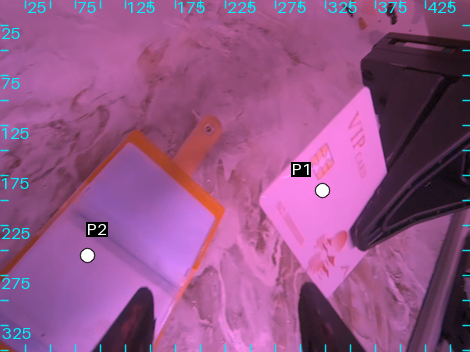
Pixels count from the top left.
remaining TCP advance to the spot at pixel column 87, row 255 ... 76 mm
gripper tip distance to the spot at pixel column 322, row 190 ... 51 mm
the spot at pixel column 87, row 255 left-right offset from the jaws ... left by 87 mm
